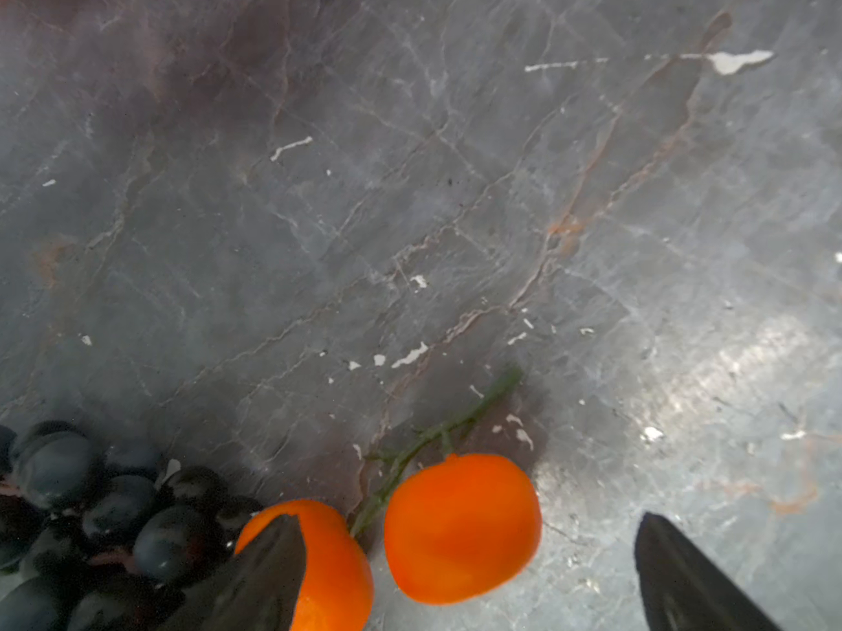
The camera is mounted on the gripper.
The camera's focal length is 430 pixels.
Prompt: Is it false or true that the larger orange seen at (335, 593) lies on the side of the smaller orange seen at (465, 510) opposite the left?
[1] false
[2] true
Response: [1]

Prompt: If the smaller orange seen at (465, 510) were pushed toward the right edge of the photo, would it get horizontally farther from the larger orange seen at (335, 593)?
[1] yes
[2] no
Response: [1]

